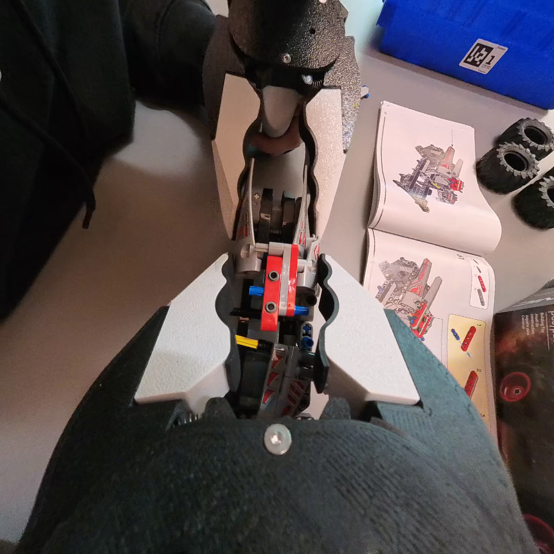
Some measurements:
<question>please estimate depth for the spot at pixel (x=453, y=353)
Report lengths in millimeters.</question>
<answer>I'd estimate 211mm.</answer>
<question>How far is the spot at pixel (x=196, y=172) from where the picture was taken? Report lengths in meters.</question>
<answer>It's about 0.242m away.</answer>
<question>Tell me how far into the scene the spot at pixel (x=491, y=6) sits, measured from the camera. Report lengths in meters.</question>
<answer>It's about 0.265m away.</answer>
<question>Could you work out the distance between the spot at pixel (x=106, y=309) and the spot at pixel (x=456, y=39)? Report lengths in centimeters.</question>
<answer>Looks like 51.1cm.</answer>
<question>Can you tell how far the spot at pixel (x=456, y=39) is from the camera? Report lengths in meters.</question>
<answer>Around 0.300m.</answer>
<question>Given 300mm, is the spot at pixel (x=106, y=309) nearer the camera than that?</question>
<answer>Yes</answer>
